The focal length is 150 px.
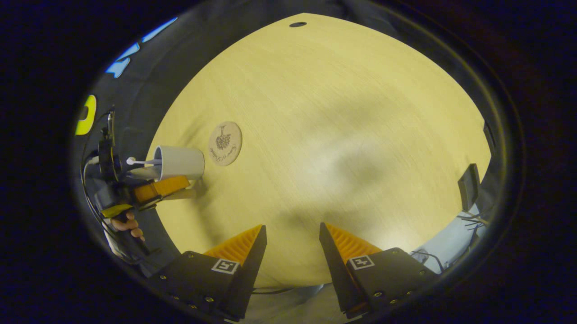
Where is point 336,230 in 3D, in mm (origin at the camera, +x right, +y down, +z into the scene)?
(47, 74, 128)

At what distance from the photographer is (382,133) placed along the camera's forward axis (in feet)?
0.545

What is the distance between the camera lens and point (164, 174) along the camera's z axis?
0.628ft

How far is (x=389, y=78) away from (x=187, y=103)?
1.783 ft

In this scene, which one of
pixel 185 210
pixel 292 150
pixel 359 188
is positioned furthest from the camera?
pixel 185 210

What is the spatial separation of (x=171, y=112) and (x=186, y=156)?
0.373 metres

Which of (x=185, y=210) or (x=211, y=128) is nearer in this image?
(x=211, y=128)

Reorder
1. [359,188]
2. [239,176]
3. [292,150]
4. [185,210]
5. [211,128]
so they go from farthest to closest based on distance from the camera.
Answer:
[185,210], [211,128], [239,176], [292,150], [359,188]

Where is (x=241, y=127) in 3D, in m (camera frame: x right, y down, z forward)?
(-0.088, -0.080, 0.248)

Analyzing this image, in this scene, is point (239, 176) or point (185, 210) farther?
point (185, 210)

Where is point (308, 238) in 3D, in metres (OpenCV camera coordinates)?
(0.030, 0.129, 0.197)

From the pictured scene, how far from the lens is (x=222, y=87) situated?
0.282m

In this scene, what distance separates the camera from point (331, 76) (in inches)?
7.54

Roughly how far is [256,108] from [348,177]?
201 mm

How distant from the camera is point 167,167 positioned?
0.194m

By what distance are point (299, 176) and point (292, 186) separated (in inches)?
0.75

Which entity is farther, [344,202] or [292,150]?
[292,150]

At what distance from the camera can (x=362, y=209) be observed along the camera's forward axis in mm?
172

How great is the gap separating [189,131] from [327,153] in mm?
361

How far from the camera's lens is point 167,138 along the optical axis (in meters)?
0.386

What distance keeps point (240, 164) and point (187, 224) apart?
313 millimetres

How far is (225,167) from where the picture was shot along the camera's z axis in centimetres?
25.9

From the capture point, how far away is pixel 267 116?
229 mm
